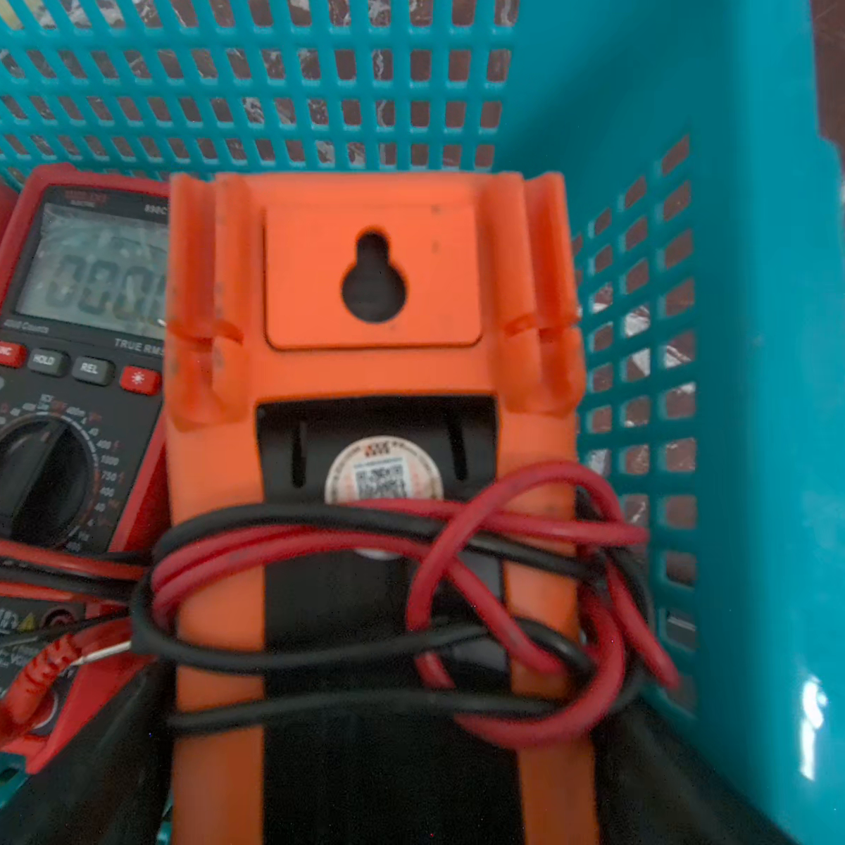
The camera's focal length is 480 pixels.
Q: How far must I push the gripper forward so the fingertips line up with the orange multimeter at (x=367, y=351) (cm)?
A: 0.9 cm.
Q: How far must I push the gripper forward so the fingertips line up with the red multimeter at (x=61, y=410) (cm)?
A: 6.7 cm.
Q: What's the horizontal offset of the red multimeter at (x=61, y=410) from the tool tip in this view (cm)?
A: Left 9.6 cm.
Q: What's the planar correction from the current tool axis to the orange multimeter at (x=367, y=351) (cm)?
A: Left 0.2 cm and up 6.3 cm.
